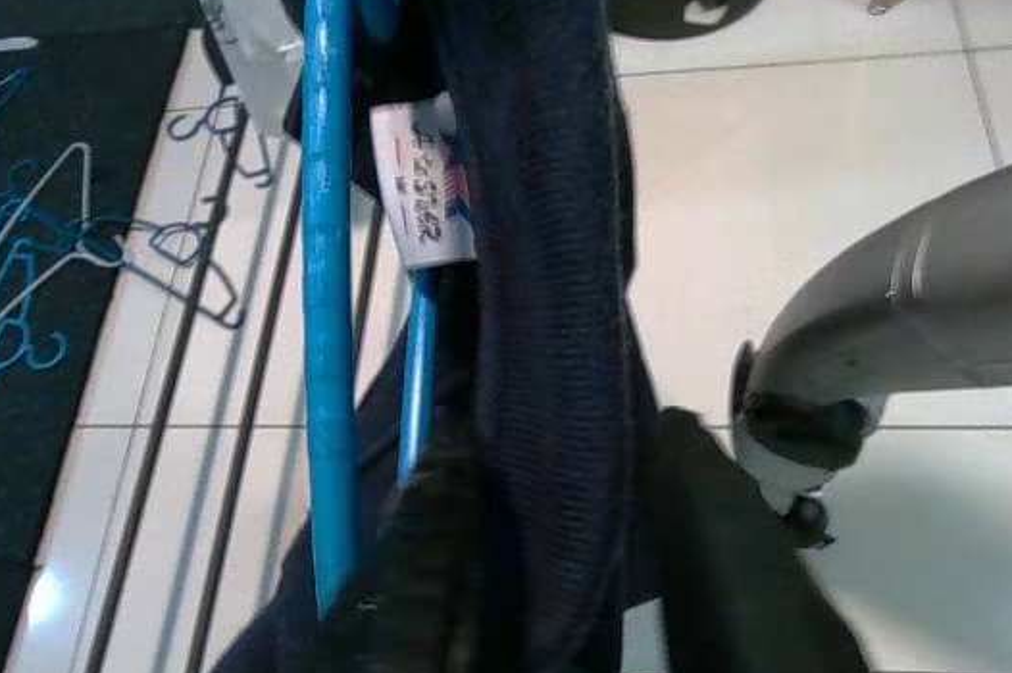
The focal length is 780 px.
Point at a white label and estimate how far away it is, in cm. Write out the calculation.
Location: (424, 191)
Endpoints: (409, 104), (436, 264)
Apparent size = sqrt((436 - 409)**2 + (264 - 104)**2) = 162 px
True size ~ 2.6 cm
Distance = focal length * true size / apparent size = 780 * 2.6 / 162 = 12.5 cm
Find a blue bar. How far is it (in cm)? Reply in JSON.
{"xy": [326, 72], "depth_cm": 8.9}
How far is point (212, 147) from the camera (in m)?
1.123
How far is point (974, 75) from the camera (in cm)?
101.0
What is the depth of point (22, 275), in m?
1.055
